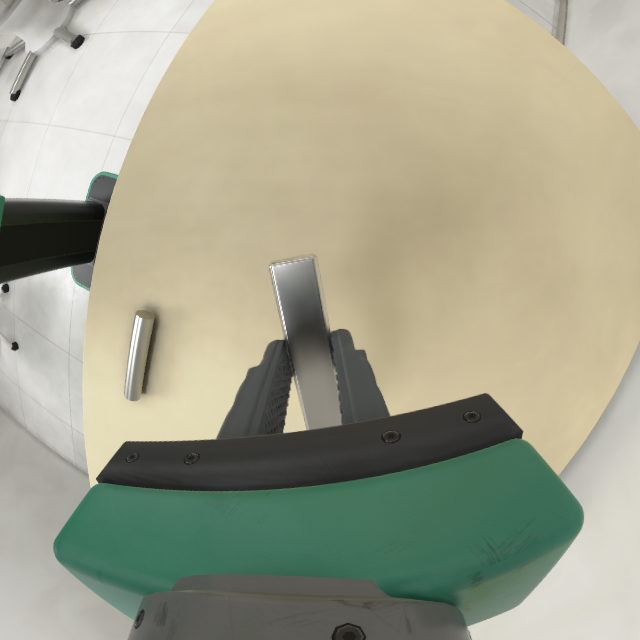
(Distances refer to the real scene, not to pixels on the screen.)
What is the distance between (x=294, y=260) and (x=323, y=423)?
0.353ft

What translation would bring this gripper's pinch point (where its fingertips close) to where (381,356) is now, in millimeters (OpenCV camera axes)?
(74, 20, 141)

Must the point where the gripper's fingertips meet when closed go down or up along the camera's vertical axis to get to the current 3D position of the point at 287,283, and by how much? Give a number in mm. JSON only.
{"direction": "up", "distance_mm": 41}

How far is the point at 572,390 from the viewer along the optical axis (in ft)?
1.15

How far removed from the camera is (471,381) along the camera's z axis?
0.34 m

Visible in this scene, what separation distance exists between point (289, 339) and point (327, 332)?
2.3 cm

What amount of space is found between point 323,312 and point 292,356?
33mm

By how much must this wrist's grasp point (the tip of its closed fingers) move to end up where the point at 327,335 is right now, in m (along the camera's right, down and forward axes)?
(0.010, -0.011, -0.010)

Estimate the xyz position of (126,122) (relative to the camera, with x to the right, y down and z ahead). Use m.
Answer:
(-0.896, -0.915, 0.962)

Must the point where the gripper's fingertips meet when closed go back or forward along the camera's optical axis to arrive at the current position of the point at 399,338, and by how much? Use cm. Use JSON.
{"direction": "forward", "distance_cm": 13.5}

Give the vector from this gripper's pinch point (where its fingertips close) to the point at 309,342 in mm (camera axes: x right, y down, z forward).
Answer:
(-1, -7, -9)

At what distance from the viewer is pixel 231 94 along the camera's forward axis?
24.3 cm

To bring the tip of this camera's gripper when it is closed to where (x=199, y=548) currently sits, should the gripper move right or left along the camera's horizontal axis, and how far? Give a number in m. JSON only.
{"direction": "left", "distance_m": 0.016}

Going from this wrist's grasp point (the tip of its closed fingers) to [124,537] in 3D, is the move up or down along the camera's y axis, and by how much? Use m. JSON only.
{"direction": "down", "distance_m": 0.024}

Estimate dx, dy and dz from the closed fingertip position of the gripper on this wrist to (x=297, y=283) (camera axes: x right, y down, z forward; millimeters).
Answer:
(-7, -41, -19)

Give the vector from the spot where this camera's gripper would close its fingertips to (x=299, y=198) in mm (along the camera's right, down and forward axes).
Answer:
(-15, -140, 94)

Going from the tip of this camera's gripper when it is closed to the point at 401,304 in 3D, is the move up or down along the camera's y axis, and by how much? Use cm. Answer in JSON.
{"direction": "up", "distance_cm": 3.7}

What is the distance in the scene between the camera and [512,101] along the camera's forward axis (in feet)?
0.78

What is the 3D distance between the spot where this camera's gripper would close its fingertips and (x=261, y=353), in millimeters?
152

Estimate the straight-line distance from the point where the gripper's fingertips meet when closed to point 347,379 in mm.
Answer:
70
